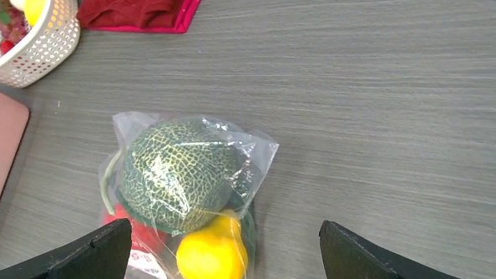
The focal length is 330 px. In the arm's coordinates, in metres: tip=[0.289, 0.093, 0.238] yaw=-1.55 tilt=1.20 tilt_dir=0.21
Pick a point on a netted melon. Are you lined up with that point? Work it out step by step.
Netted melon: pixel (179, 169)
Where the gripper would land, going straight down: (317, 259)
Gap right in the picture ≈ -0.092 m
Gap up in the picture ≈ 0.072 m
Picture right, in the arm's axes = (cos(yaw), sin(yaw)) = (cos(-1.55), sin(-1.55)) = (0.021, -1.000)
Picture up, in the arm's axes = (-sin(yaw), cos(yaw)) = (1.000, 0.021)
Move = gap right × picture right + gap up × picture up = -0.092 × (0.021, -1.000) + 0.072 × (1.000, 0.021) = (0.070, 0.094) m
New position = tip + move = (0.289, 0.093) + (0.070, 0.094) = (0.359, 0.187) m
Distance to move = √(0.070² + 0.094²) = 0.117 m
Lined up (within 0.02 m)? 0.117 ≥ 0.02, so no
